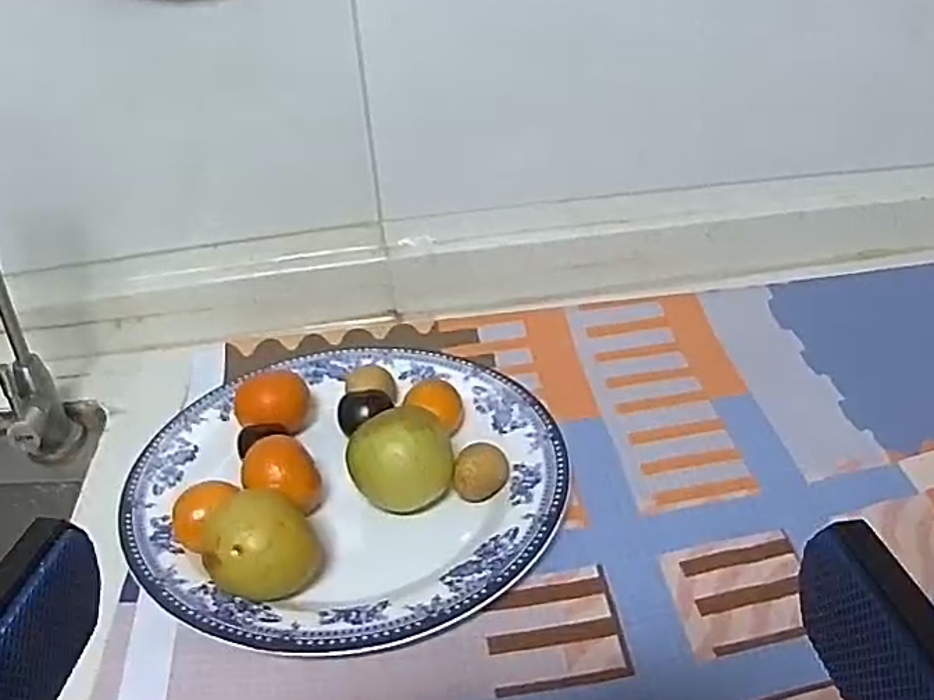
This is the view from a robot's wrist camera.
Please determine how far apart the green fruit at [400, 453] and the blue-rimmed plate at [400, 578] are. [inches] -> I get 2.2 in.
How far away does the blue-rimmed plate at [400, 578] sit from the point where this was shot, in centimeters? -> The blue-rimmed plate at [400, 578] sits about 35.8 cm away.
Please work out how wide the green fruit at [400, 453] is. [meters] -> About 0.047 m across.
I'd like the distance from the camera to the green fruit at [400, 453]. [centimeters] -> Around 37.7 cm.
